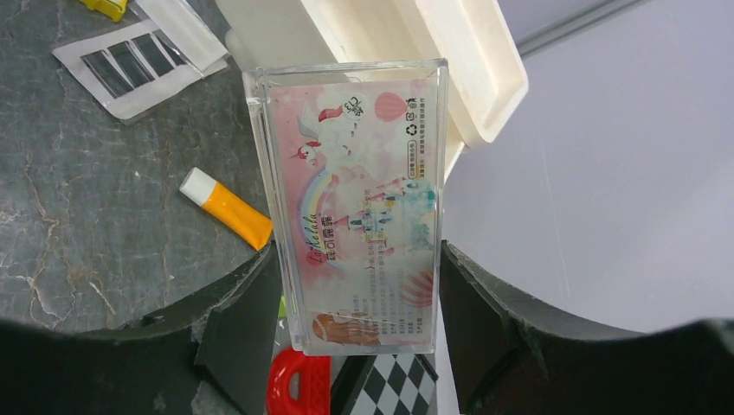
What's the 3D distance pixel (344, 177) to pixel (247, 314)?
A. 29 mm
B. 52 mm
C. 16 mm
B
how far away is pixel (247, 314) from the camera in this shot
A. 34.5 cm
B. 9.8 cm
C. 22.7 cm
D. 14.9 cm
B
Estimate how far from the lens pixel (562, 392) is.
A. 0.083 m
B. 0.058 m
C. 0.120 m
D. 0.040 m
B
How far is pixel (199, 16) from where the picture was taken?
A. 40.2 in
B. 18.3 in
B
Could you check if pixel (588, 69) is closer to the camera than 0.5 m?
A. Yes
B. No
B
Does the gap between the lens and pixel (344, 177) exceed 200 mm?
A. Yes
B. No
B
